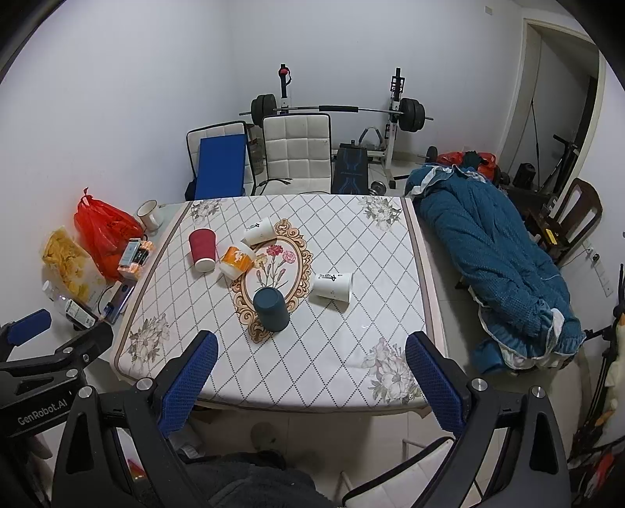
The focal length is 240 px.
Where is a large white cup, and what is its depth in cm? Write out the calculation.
Position in the image: (261, 231)
Opposite edges: (243, 236), (273, 227)
Apparent size = √((273 − 243)² + (236 − 227)²) = 31 px
Real size ≈ 9.2 cm
Distance = focal length × real size ÷ apparent size = 240 × 9.2 ÷ 31 = 71.2 cm
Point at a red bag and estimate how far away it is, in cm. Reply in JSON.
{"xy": [105, 228], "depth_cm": 60.2}
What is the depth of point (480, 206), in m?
1.313
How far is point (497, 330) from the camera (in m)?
0.870
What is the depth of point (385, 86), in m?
1.730
